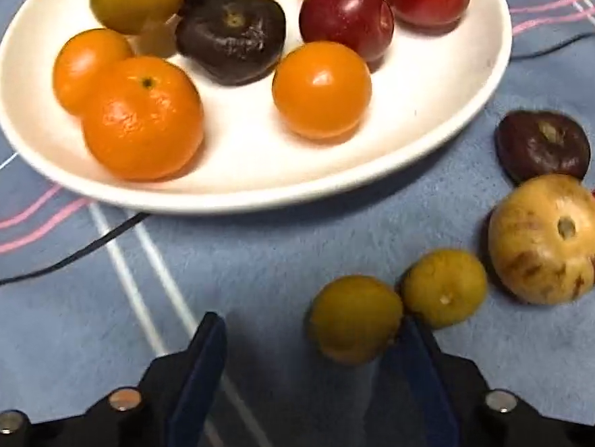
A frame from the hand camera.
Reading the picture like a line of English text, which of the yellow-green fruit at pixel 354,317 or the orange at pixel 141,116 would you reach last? the yellow-green fruit
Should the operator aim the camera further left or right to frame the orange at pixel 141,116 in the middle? left
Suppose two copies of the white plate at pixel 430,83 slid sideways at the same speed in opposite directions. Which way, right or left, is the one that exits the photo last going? left
